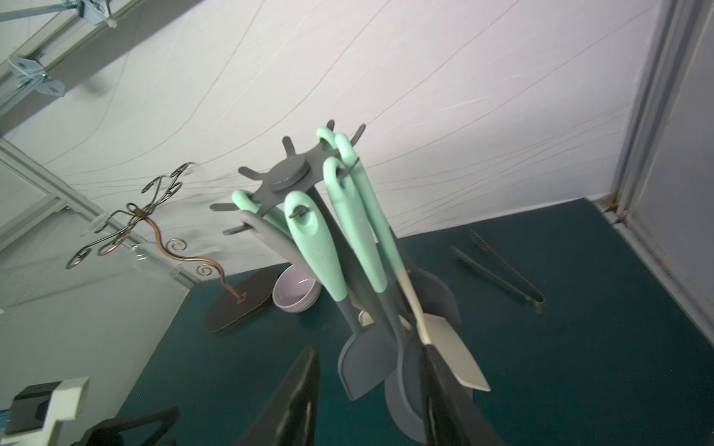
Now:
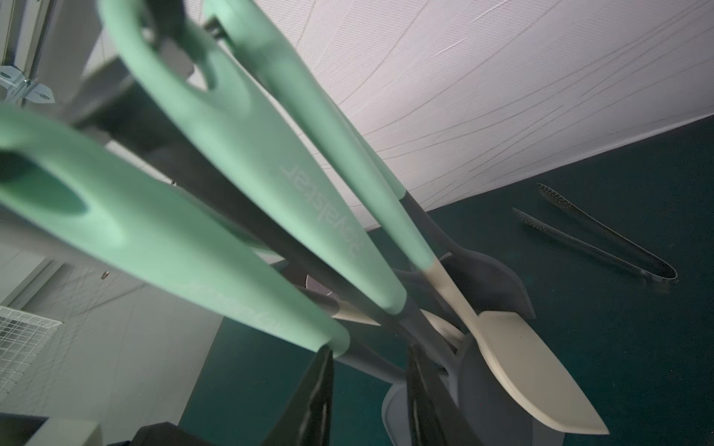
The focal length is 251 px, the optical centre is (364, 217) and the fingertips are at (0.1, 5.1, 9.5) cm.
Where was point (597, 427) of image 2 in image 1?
[485, 386]
